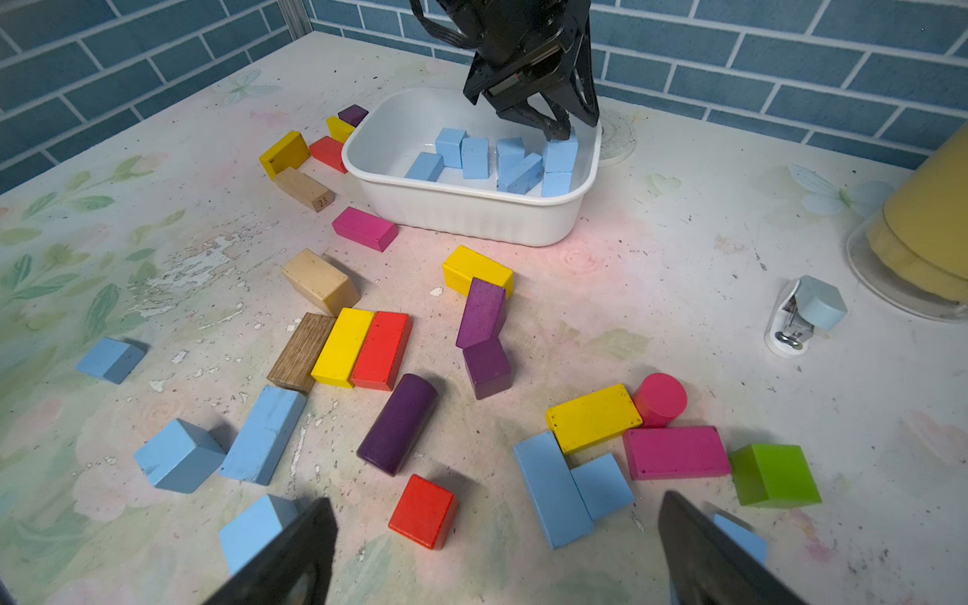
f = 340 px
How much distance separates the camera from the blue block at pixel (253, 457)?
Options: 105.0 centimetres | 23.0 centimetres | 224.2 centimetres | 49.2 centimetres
23.0 centimetres
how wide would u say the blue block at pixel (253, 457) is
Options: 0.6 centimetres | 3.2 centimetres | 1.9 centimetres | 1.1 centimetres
3.2 centimetres
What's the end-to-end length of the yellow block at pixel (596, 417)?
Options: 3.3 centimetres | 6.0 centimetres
6.0 centimetres
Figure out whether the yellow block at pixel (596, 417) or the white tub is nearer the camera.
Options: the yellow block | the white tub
the yellow block
